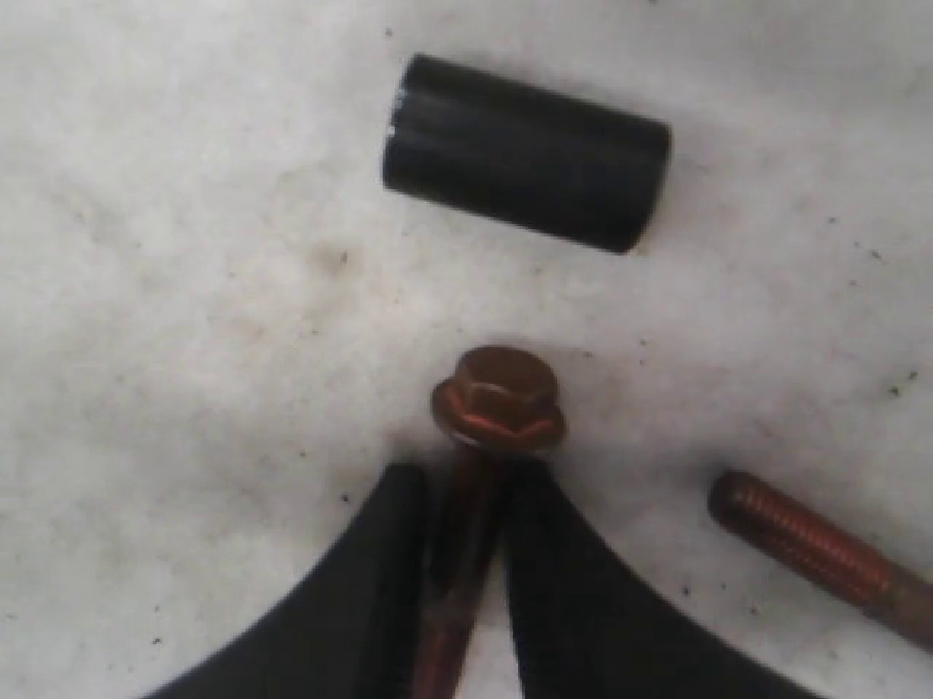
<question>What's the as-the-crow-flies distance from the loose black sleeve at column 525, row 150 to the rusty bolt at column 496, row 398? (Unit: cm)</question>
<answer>approximately 3.5 centimetres</answer>
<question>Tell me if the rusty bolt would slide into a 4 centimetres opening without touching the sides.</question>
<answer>yes</answer>
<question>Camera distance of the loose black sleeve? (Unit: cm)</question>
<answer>approximately 8.6 centimetres</answer>
